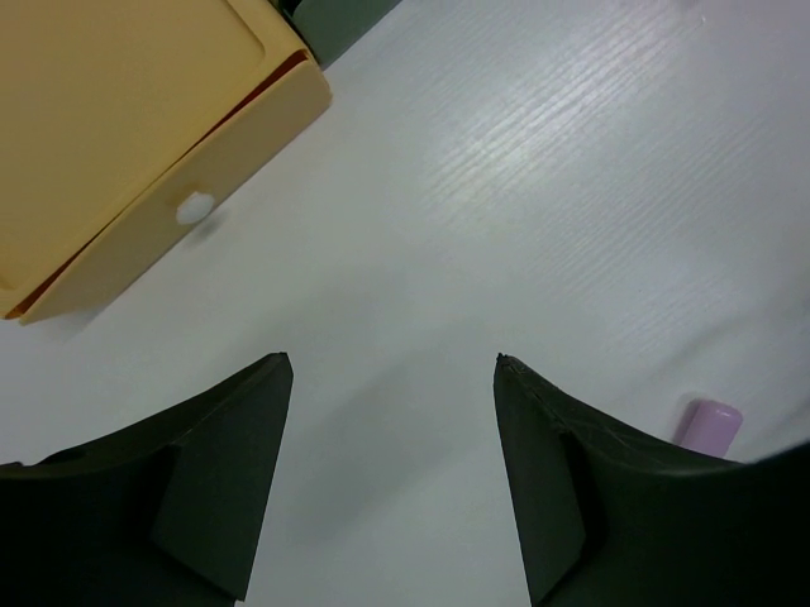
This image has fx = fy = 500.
> Compared with panning left, does panning the camera right carry more or less chance of the white knob blocking the middle of the view?
Less
> Relative to the gripper in the camera image, which side does the white knob leave unoccupied, right or left?
Right
> If the mustard yellow box at (144, 106) is the target, which direction of camera turn would correct the aim, right or left?
Left
